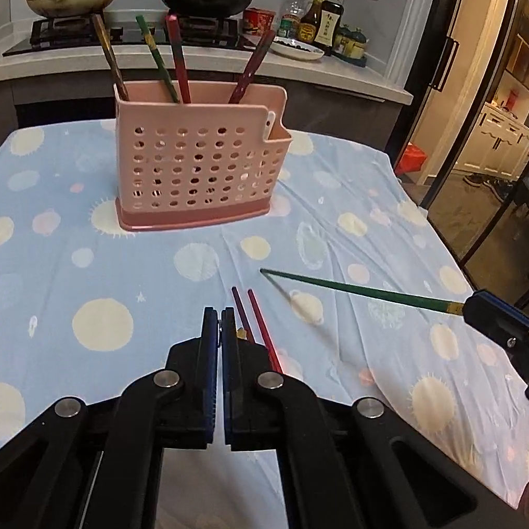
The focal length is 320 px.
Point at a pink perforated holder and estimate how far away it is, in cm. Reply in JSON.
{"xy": [205, 161], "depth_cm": 30.4}
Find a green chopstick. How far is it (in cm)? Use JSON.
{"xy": [141, 23], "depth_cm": 24.1}
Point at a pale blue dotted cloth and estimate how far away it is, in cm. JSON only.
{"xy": [46, 302], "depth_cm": 25.6}
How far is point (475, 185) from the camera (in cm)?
249.2
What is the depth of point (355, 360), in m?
0.26
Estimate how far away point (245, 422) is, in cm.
6.7
